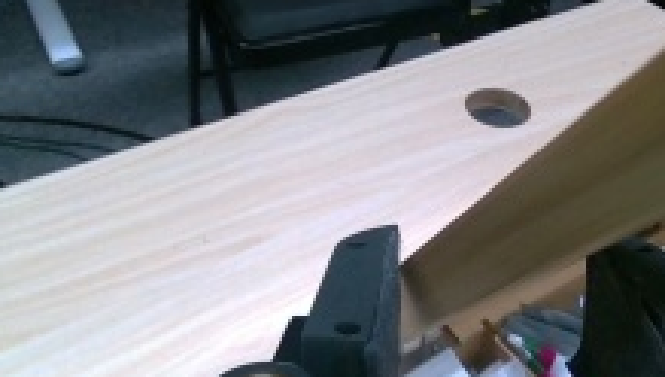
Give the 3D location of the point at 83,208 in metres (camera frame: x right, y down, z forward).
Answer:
(-0.141, 0.013, 0.409)

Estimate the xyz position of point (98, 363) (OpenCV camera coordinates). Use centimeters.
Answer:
(-10.9, 8.4, 32.7)

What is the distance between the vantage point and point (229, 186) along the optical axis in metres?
0.421

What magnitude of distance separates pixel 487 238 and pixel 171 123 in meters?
1.487

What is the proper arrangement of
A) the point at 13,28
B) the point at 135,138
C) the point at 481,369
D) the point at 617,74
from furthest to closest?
the point at 13,28 → the point at 135,138 → the point at 617,74 → the point at 481,369

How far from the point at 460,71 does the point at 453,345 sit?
0.323 meters

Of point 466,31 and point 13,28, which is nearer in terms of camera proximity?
point 466,31

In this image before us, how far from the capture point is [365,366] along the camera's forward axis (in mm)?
74

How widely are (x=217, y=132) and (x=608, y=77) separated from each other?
30.6cm

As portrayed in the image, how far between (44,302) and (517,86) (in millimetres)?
352

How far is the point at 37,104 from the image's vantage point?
61.93 inches

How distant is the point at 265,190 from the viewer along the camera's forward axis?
0.419 m

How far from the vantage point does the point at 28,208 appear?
410mm

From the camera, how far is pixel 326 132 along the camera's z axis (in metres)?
0.461

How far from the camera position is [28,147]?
1.462m

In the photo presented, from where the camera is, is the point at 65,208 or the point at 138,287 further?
the point at 65,208

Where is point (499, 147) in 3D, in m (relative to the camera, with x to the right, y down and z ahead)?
(0.116, -0.029, 0.449)

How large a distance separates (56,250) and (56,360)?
73 mm

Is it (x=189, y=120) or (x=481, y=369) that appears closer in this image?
(x=481, y=369)

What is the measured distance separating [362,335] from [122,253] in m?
0.328

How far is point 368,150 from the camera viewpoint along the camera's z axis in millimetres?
448

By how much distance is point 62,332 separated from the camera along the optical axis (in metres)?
0.342

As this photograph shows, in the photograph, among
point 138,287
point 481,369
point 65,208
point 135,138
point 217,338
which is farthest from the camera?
point 135,138
